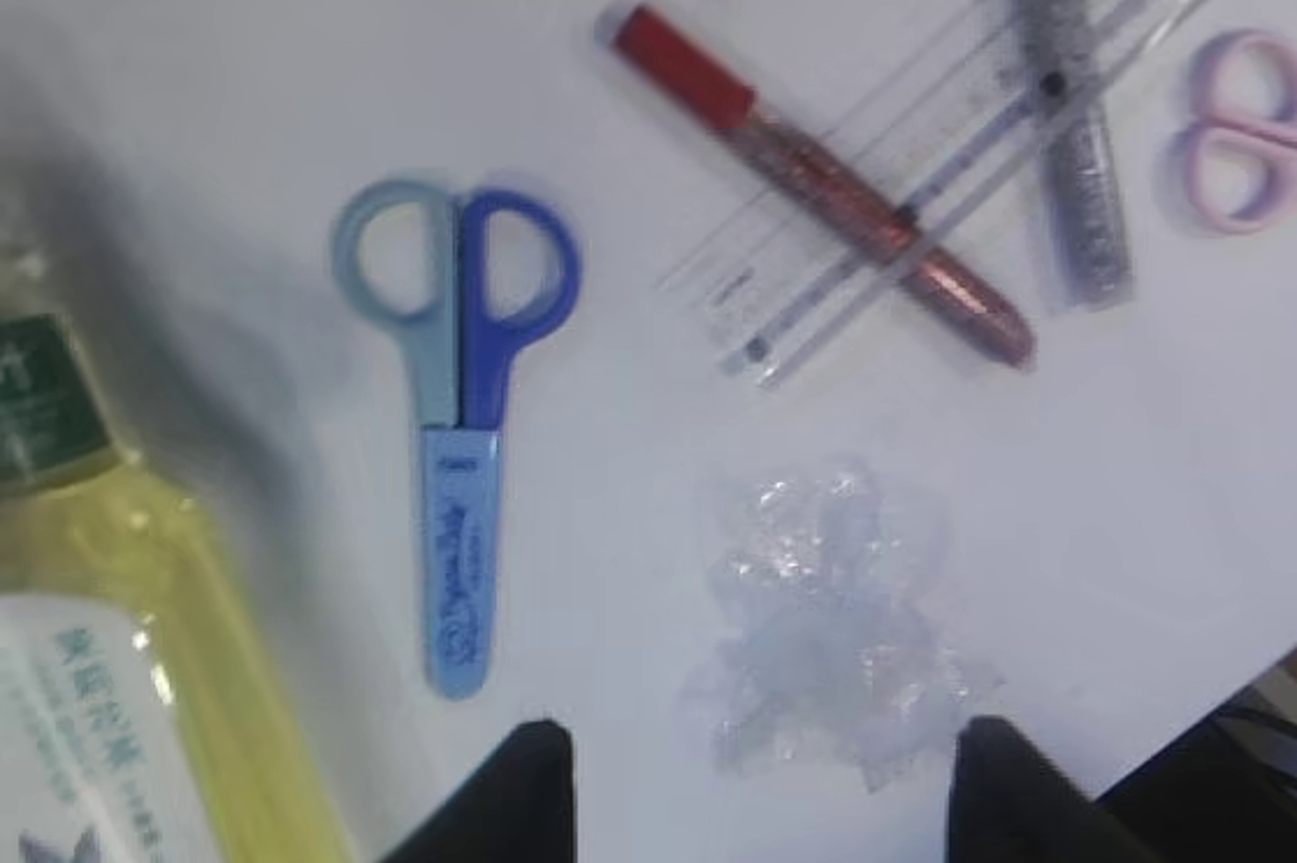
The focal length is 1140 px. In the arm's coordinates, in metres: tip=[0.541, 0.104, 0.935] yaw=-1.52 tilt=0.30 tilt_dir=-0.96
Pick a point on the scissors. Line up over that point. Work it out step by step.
Scissors: pixel (460, 349)
Where the gripper would land: (581, 486)
Offset right in the picture ≈ -0.027 m
Offset up in the picture ≈ 0.034 m
Picture right, in the arm's axes = (cos(yaw), sin(yaw)) = (cos(-1.52), sin(-1.52)) = (0.051, -0.999)
Picture up, in the arm's axes = (-sin(yaw), cos(yaw)) = (0.999, 0.051)
Move = offset right × picture right + offset up × picture up = -0.027 × (0.051, -0.999) + 0.034 × (0.999, 0.051) = (0.033, 0.029) m
Goal = tip + move = (0.541, 0.104) + (0.033, 0.029) = (0.574, 0.133) m
Length of the move = √(0.033² + 0.029²) = 0.044 m
Already lined up (within 0.02 m)? 0.044 ≥ 0.02, so no
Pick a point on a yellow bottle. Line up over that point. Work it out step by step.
Yellow bottle: pixel (172, 838)
Where the gripper would land: (581, 486)
Offset right in the picture ≈ -0.083 m
Offset up in the picture ≈ -0.052 m
Picture right, in the arm's axes = (cos(yaw), sin(yaw)) = (cos(-1.52), sin(-1.52)) = (0.051, -0.999)
Picture up, in the arm's axes = (-sin(yaw), cos(yaw)) = (0.999, 0.051)
Move = offset right × picture right + offset up × picture up = -0.083 × (0.051, -0.999) + (-0.052) × (0.999, 0.051) = (-0.056, 0.080) m
Goal = tip + move = (0.541, 0.104) + (-0.056, 0.080) = (0.485, 0.184) m
Length of the move = √((-0.056)² + 0.080²) = 0.098 m
Already lined up (within 0.02 m)? 0.098 ≥ 0.02, so no
